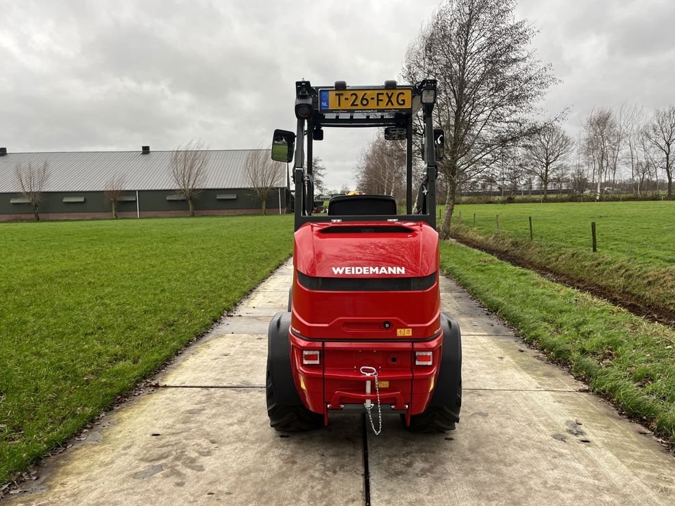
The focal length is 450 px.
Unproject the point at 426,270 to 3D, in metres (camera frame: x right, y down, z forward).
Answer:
(0.56, 0.11, 2.88)

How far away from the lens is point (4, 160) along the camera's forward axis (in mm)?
52950

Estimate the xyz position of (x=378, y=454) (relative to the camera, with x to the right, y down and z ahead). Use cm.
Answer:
(28, 141, 317)

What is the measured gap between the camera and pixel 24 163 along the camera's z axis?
51.6 metres

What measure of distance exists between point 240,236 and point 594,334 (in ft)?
57.0

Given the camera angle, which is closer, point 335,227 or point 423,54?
point 335,227

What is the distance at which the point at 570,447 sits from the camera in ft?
10.6

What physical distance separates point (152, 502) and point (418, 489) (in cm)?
159

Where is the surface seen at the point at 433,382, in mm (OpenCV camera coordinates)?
(613, 825, 2898)

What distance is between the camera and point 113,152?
180 feet

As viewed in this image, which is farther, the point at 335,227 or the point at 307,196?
the point at 307,196

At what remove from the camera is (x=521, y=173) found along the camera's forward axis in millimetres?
19027

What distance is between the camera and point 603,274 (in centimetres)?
1000

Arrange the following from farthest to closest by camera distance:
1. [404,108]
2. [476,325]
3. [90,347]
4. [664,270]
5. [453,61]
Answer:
[453,61], [664,270], [476,325], [90,347], [404,108]

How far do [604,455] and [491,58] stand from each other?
1619 cm

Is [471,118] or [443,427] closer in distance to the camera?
[443,427]

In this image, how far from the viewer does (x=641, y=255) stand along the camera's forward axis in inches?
418

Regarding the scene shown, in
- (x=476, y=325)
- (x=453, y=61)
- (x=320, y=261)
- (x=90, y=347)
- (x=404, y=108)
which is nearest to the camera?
(x=320, y=261)

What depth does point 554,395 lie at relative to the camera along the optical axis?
4148 millimetres

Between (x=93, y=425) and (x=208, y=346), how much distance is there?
2.08 meters

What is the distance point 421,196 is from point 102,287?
23.3 feet

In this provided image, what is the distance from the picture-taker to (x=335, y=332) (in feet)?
9.24

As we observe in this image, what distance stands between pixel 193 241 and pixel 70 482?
16.4 meters
